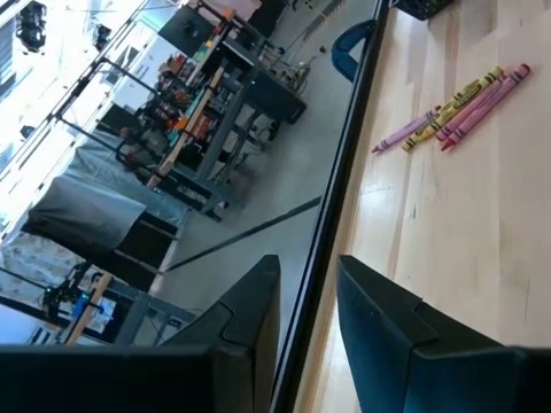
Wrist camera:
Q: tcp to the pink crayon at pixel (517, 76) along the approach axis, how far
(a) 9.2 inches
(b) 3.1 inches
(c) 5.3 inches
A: (a) 9.2 inches
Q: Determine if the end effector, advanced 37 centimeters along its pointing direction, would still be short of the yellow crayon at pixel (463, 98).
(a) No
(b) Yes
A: (a) No
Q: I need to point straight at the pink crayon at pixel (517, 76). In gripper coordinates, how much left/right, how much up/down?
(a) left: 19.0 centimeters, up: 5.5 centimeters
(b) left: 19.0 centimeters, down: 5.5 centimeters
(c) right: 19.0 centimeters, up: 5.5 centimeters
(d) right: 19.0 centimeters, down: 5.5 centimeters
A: (c) right: 19.0 centimeters, up: 5.5 centimeters
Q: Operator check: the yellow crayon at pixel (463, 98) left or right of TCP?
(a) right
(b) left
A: (a) right
